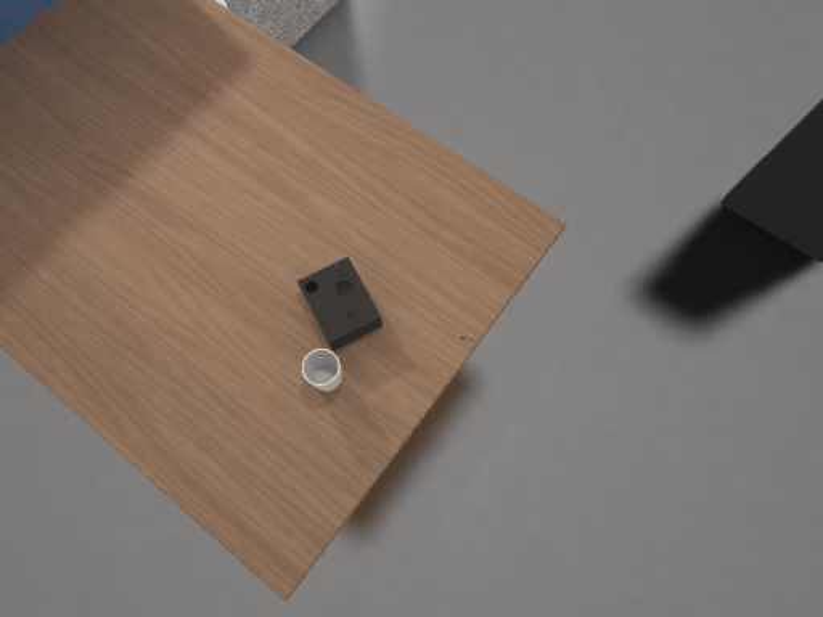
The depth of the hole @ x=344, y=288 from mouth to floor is 0.009m.
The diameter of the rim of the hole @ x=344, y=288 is 0.028m.
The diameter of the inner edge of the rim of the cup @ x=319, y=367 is 0.054m.
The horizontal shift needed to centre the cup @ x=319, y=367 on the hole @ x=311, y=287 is 0.144m.
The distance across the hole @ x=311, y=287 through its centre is 0.021m.
